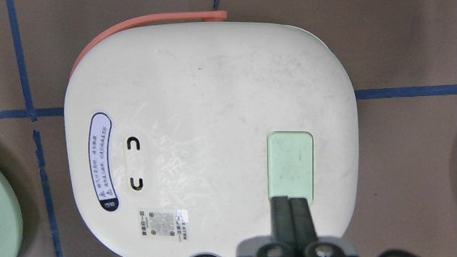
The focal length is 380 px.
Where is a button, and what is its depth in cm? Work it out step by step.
Position in the image: (290, 165)
Edge pixels: (268, 167), (313, 167)
Size in the image = 313 − 268 = 45 px
Actual size ≈ 2.6 cm
Depth = focal length × actual size / size in the image = 380 × 2.6 / 45 = 22.0 cm
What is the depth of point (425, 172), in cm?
38.9
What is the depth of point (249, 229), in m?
0.225
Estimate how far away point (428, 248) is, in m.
0.403
